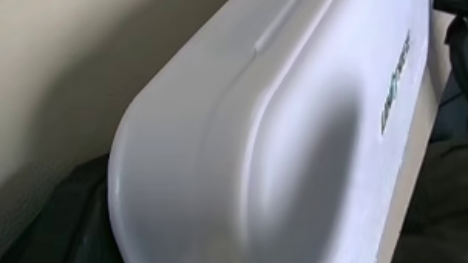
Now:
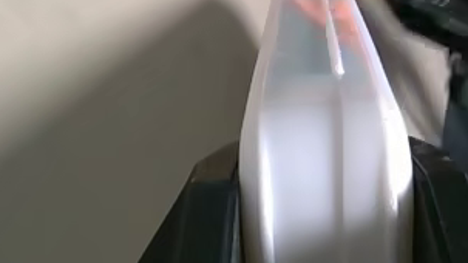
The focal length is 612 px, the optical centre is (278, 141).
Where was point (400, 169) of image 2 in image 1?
moved
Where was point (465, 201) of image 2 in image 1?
on the gripper
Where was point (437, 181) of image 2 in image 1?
on the gripper
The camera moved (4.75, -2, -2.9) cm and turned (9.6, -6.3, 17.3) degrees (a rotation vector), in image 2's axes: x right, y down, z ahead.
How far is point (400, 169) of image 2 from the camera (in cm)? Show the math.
In image 1: it moved, so can't triangulate
Depth ≈ 10.0 cm
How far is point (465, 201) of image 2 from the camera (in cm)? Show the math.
In image 1: it moves with the camera, so can't triangulate
Depth ≈ 9.7 cm
